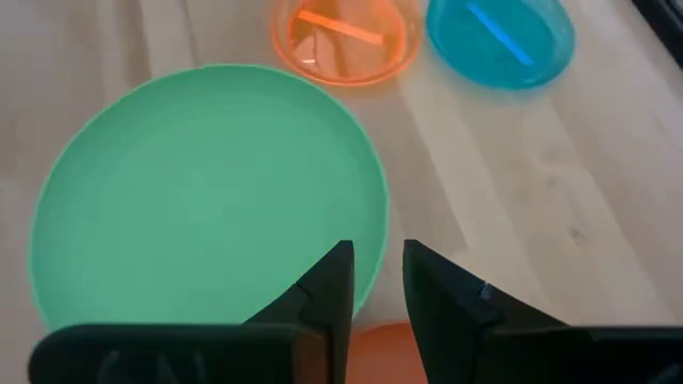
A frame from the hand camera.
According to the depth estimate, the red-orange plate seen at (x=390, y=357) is 253 millimeters from the camera.
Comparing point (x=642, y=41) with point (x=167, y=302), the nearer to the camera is point (x=167, y=302).
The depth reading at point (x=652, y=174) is 321 millimeters.
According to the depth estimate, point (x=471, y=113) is 337 millimeters from the camera.
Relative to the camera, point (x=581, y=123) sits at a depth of 338 millimeters.
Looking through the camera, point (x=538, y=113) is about 340 millimeters away.
